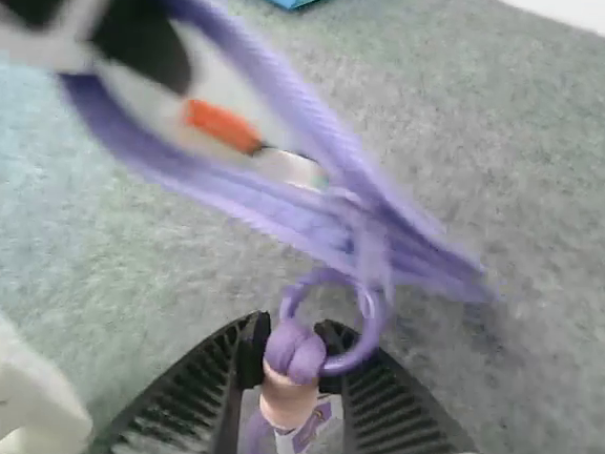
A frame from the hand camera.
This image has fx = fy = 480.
> i need the depth for the spot at (335,298)
Approximately 28 cm.
> Can you see whether the spot at (218,318) or the spot at (398,182) is farther from the camera?
The spot at (398,182).
> Do you think the spot at (572,438) or the spot at (564,310) is closer to the camera?
The spot at (572,438).
> how much behind the spot at (530,407) is the spot at (153,348)
Approximately 5 cm.
> how far is the spot at (335,298) from the spot at (218,318) in real life
Approximately 7 cm.
